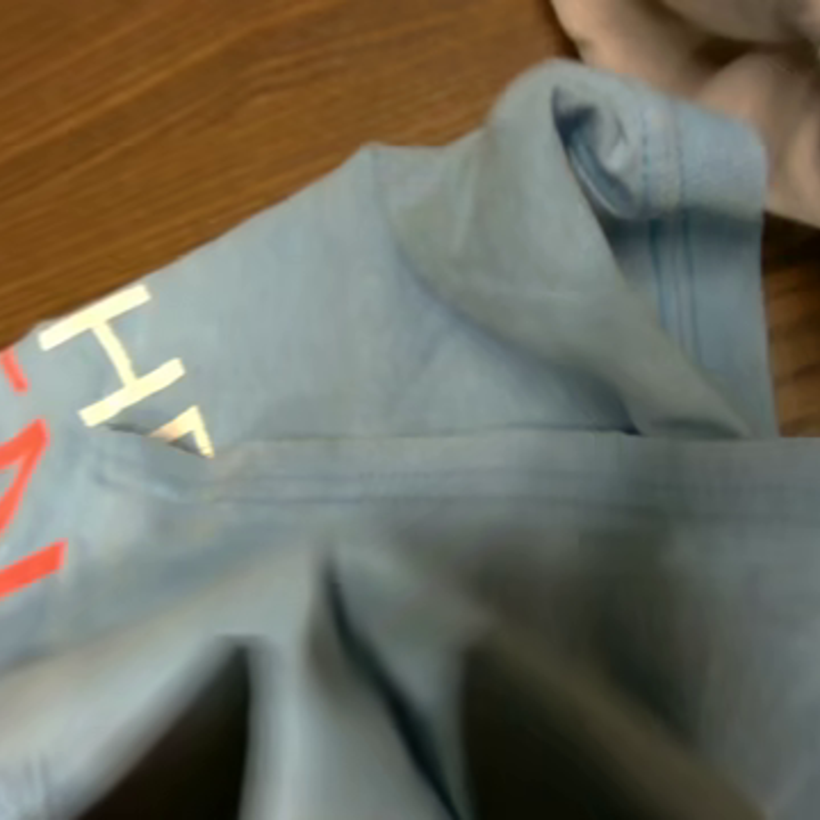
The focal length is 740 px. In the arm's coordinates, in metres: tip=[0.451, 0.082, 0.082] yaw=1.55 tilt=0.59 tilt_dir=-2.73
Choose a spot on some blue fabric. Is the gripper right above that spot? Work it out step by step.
Blue fabric: at (463, 386)
Spot straight below the gripper: (443, 594)
Gap right in the picture ≈ 0.003 m
Gap up in the picture ≈ 0.049 m
Picture right, in the arm's axes = (cos(yaw), sin(yaw)) = (cos(1.55), sin(1.55)) = (0.021, 1.000)
Picture up, in the arm's axes = (-sin(yaw), cos(yaw)) = (-1.000, 0.021)
Move = gap right × picture right + gap up × picture up = 0.003 × (0.021, 1.000) + 0.049 × (-1.000, 0.021) = (-0.049, 0.004) m
Target = tip + move = (0.451, 0.082) + (-0.049, 0.004) = (0.402, 0.086) m
Distance to move = √((-0.049)² + 0.004²) = 0.049 m
Lined up (within 0.02 m)? 0.049 ≥ 0.02, so no
